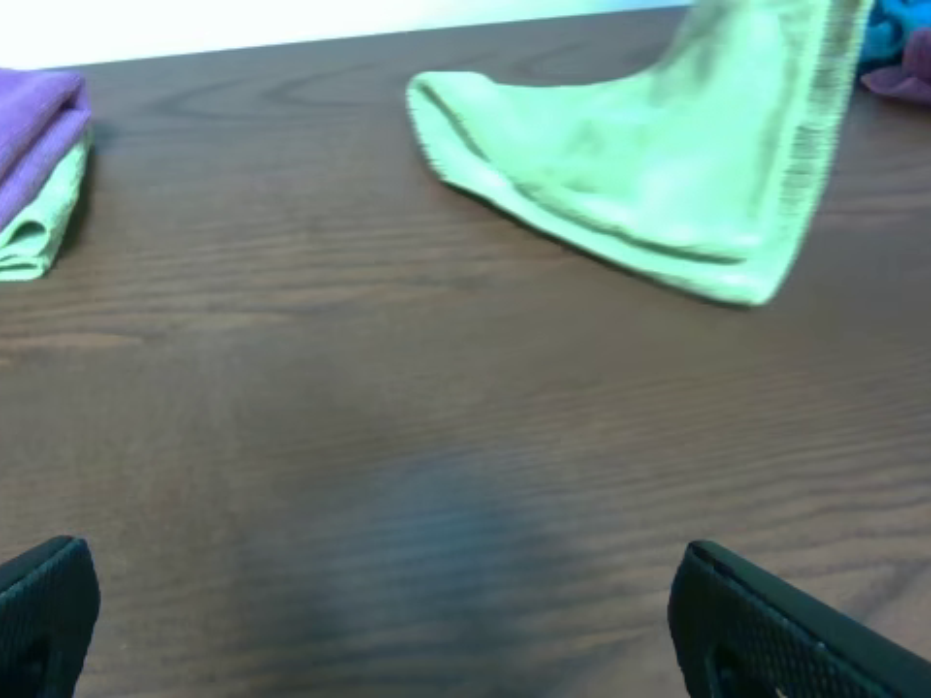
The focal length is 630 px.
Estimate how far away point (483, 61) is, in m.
0.525
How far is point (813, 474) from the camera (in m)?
0.254
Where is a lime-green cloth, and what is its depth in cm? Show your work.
Location: (660, 165)
Edge pixels: (425, 152), (833, 152)
Size in pixels = 833 − 425 = 408 px
Real size ≈ 21.3 cm
Distance from the camera = focal length × real size / size in pixels = 630 × 21.3 / 408 = 32.9 cm
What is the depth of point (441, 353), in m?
0.301
